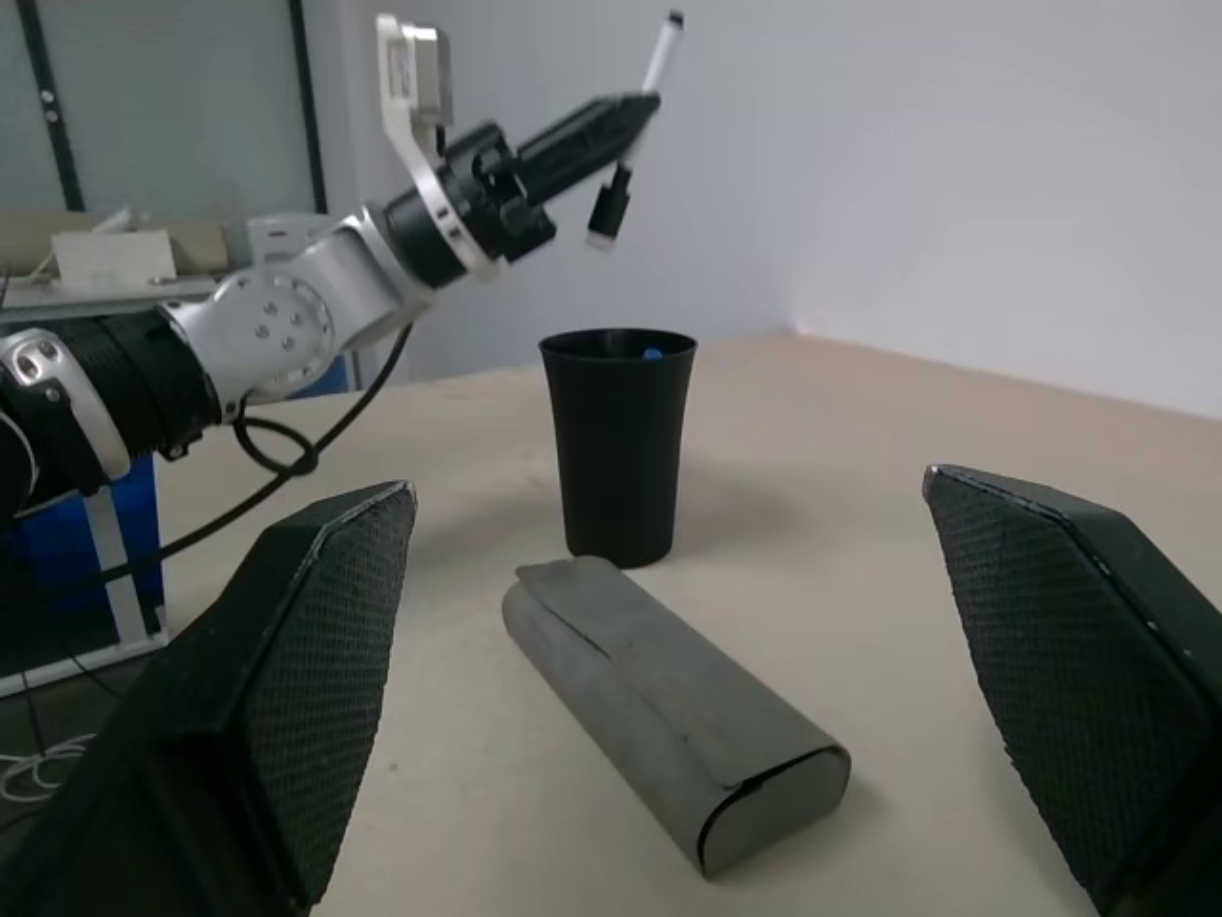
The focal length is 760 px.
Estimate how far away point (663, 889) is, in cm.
21.0
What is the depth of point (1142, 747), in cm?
6.2
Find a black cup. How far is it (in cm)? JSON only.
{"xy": [631, 453], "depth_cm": 37.4}
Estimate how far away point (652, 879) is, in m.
0.213
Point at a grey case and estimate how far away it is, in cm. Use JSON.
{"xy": [728, 765], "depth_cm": 21.2}
